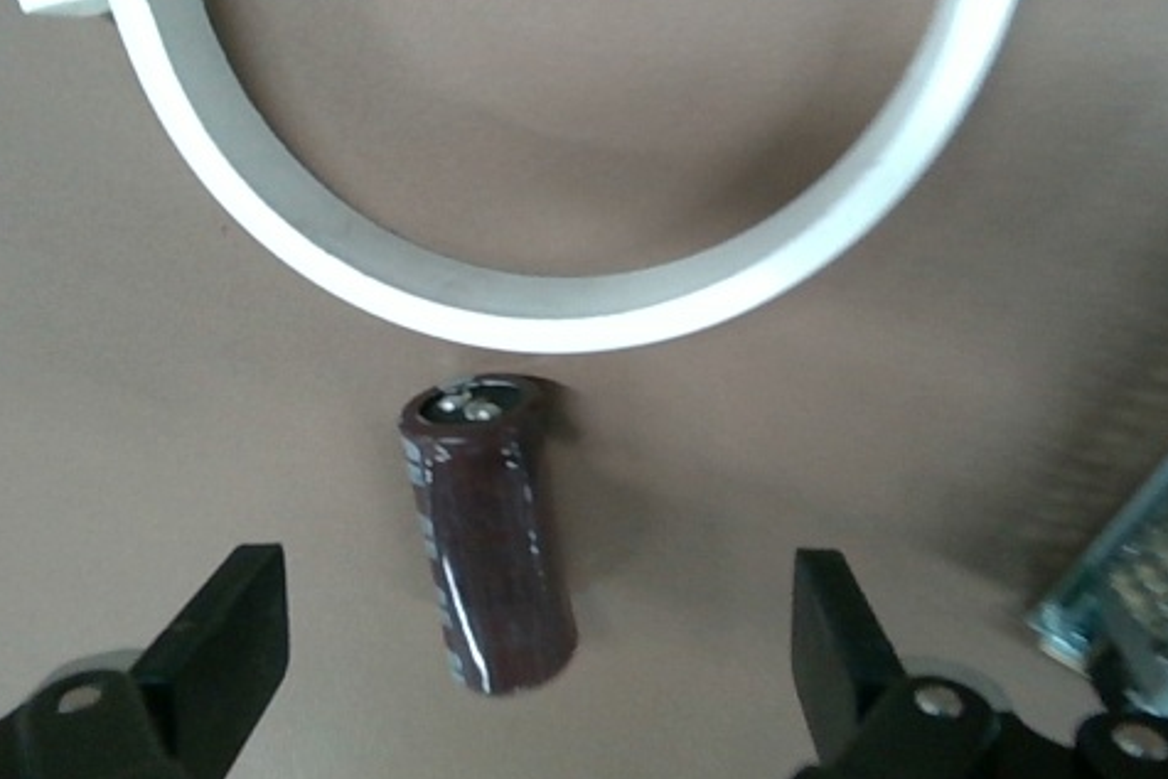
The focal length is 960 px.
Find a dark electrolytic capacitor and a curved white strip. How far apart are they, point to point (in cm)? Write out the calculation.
Dark electrolytic capacitor: at (473, 433), depth ≈ 19.2 cm
Curved white strip: at (389, 276), depth ≈ 18.5 cm
Difference across the image ≈ 3.5 cm
Depth difference = 19.2 - 18.5 = 0.7 cm
Total distance = √(difference across the image² + depth difference²) = √(3.5² + 0.7²) = 3.6 cm
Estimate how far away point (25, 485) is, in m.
0.236
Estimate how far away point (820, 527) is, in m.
0.206
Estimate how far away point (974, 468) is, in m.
0.197
